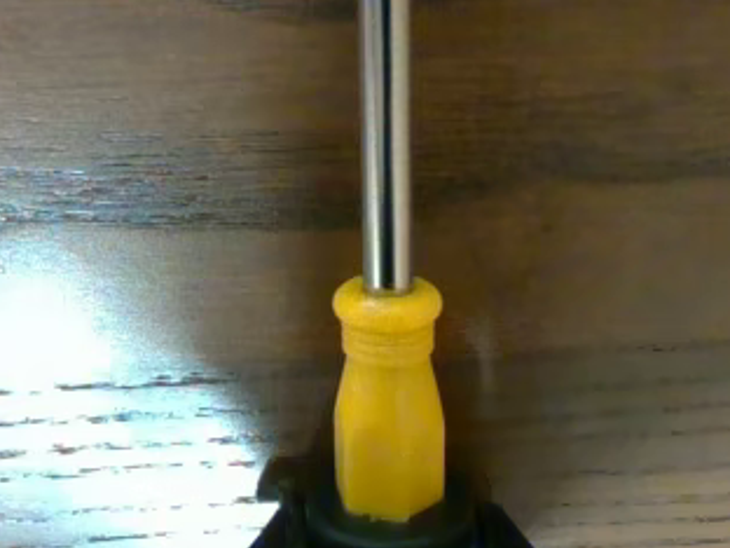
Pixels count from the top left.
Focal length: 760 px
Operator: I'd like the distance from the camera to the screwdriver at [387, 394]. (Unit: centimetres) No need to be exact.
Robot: 8 cm.
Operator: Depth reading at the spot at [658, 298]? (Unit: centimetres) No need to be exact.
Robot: 8 cm.
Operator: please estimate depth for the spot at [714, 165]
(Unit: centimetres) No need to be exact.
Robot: 8 cm.
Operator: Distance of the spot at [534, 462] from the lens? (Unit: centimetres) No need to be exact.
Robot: 9 cm.
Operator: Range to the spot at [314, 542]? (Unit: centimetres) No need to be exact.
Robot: 8 cm.
